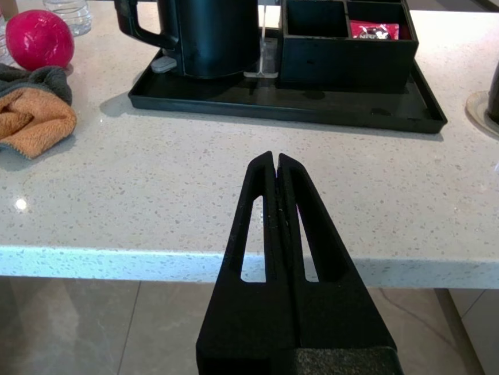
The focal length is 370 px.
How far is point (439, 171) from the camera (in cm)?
37.0
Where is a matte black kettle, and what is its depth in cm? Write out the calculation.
Pixel: (208, 36)
Edge pixels: (119, 26), (258, 26)
Size in the image = 258 - 119 = 139 px
True size ~ 16.5 cm
Distance from the camera = focal length * true size / size in the image = 370 * 16.5 / 139 = 43.9 cm
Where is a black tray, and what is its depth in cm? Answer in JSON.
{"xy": [405, 110], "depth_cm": 44.7}
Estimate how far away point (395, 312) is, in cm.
118.4
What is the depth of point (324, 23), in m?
0.52
